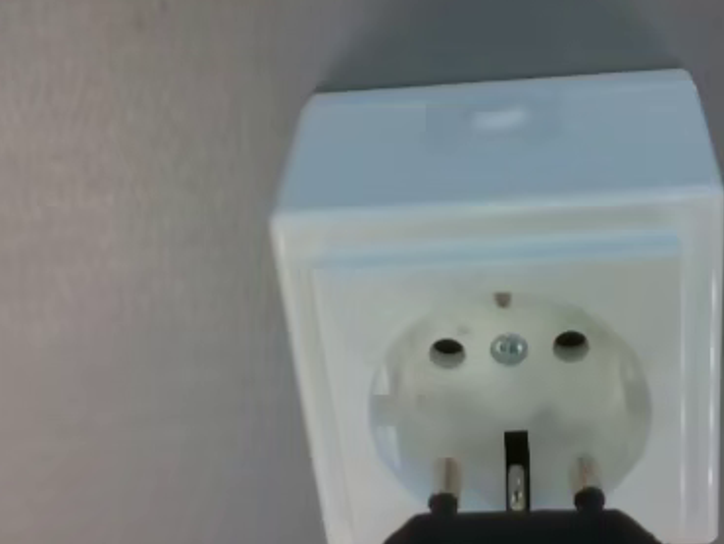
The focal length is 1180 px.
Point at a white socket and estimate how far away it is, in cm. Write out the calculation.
Location: (460, 226)
Edges: (290, 327), (719, 305)
Apparent size = √((719 - 290)² + (327 - 305)²) = 430 px
Physical size ≈ 5.9 cm
Distance = focal length × physical size / apparent size = 1180 × 5.9 / 430 = 16.2 cm
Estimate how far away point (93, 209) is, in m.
0.21
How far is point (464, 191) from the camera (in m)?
0.16
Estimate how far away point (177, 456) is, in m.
0.23
